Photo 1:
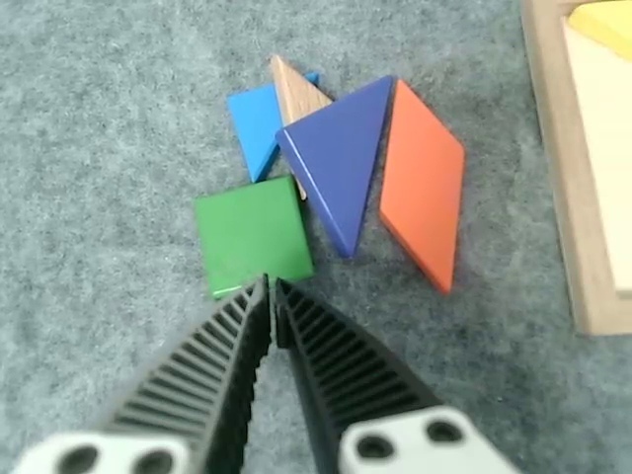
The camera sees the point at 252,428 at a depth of 14.4 centimetres.
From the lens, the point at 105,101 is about 17.5 centimetres away.
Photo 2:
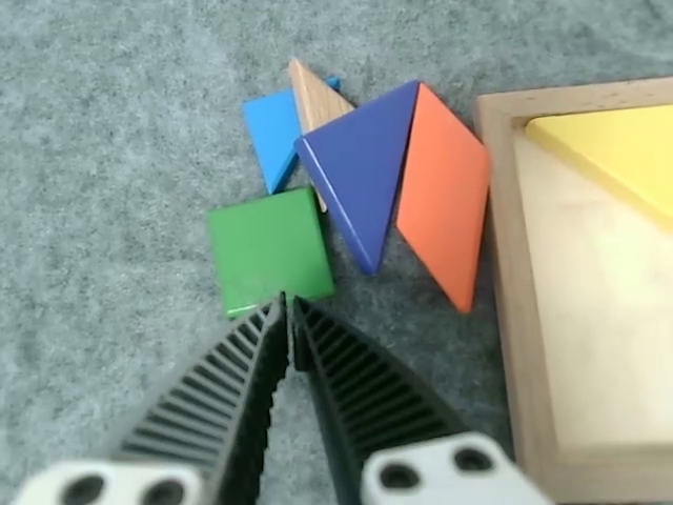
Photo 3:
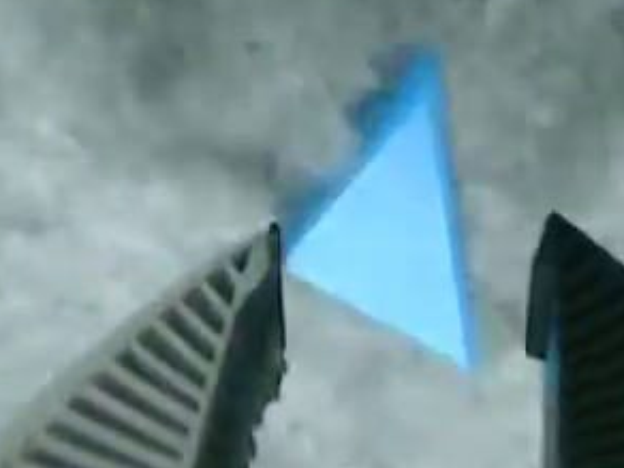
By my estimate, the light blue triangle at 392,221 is 12.4 centimetres from the camera.
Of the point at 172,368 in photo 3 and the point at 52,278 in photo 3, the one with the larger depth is the point at 52,278 in photo 3.
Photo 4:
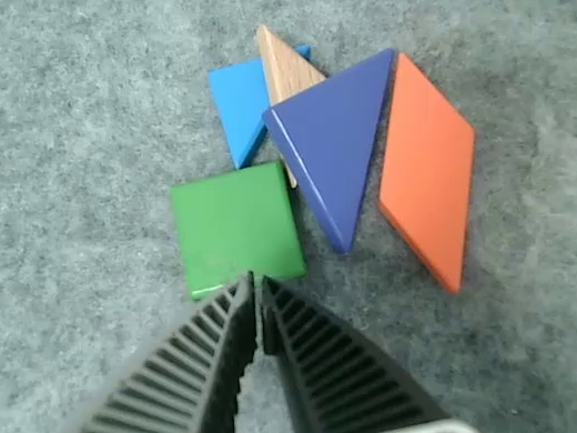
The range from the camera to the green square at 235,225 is 14.2 centimetres.
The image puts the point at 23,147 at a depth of 17.5 centimetres.
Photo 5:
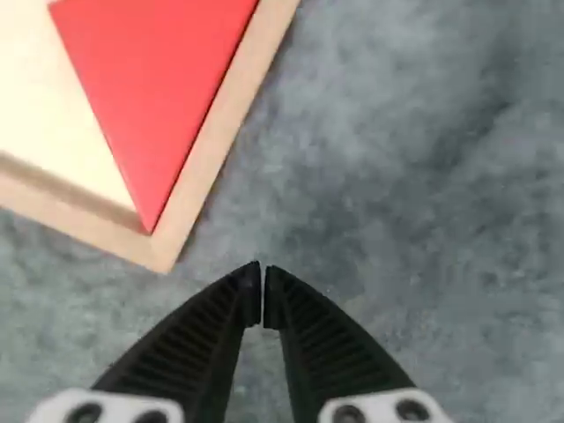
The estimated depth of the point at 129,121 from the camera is 11.2 centimetres.
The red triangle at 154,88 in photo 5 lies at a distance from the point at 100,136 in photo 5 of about 2.4 centimetres.
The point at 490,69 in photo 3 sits 11.7 centimetres from the camera.
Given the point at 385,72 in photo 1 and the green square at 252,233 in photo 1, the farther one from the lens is the point at 385,72 in photo 1.
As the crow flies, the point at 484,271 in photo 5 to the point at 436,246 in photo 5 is 2.0 centimetres.
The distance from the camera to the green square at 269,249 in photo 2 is 14.1 centimetres.
